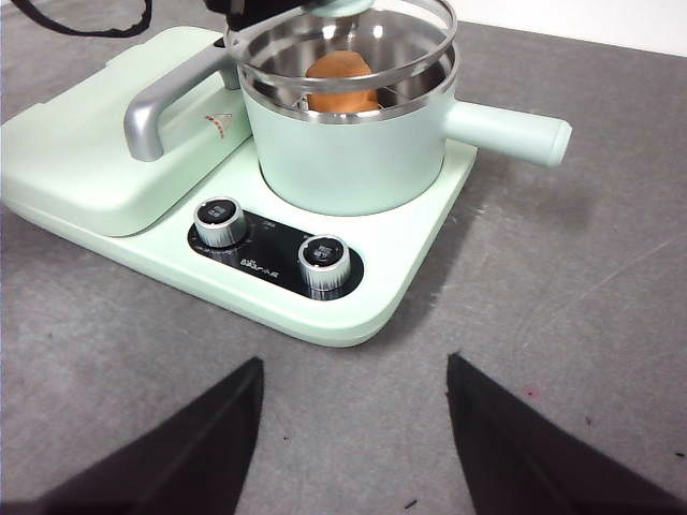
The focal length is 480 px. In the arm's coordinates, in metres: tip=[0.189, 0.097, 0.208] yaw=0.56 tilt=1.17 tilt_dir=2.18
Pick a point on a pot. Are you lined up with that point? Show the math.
Pot: pixel (349, 150)
Where the gripper would land if lowered vertically: below the image
Offset right in the image ≈ -0.009 m
Offset up in the image ≈ 0.205 m
Image right, in the arm's axes = (cos(yaw), sin(yaw)) = (cos(0.56), sin(0.56)) = (0.847, 0.531)
Image up, in the arm's axes = (-sin(yaw), cos(yaw)) = (-0.531, 0.847)
Move = offset right × image right + offset up × image up = -0.009 × (0.847, 0.531) + 0.205 × (-0.531, 0.847) = (-0.116, 0.169) m
Goal = tip + move = (0.189, 0.097) + (-0.116, 0.169) = (0.073, 0.266) m
Distance to move = √((-0.116)² + 0.169²) = 0.205 m
Lined up (within 0.02 m)? 0.205 ≥ 0.02, so no
